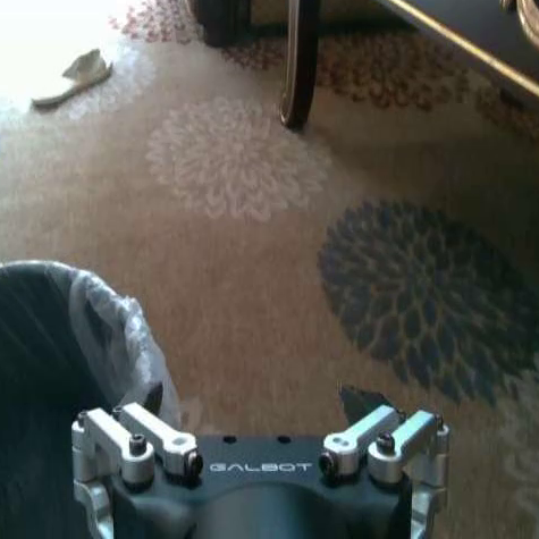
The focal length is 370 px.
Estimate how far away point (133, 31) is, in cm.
135.0
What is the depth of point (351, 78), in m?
1.116
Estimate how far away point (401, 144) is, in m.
0.893
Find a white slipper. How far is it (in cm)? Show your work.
Position in the image: (87, 70)
Edge pixels: (32, 99), (104, 61)
Apparent size = sqrt((104 - 32)**2 + (99 - 61)**2) = 81 px
Actual size ~ 22.9 cm
Distance from the camera = focal length * actual size / apparent size = 370 * 22.9 / 81 = 104.6 cm
